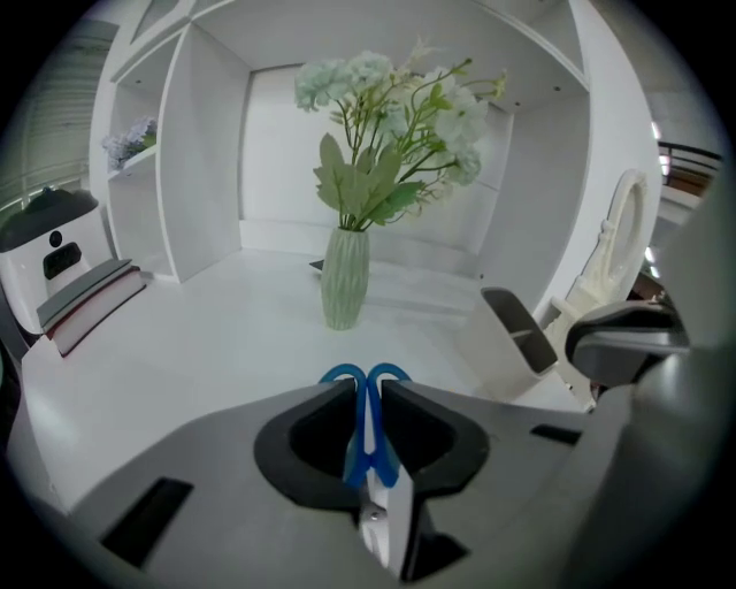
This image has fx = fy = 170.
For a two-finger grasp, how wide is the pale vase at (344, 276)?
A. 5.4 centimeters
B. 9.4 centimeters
A. 5.4 centimeters
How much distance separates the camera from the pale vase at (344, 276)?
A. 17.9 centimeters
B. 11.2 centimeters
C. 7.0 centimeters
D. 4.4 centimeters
A. 17.9 centimeters
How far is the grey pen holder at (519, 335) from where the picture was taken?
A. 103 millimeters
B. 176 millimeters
B. 176 millimeters
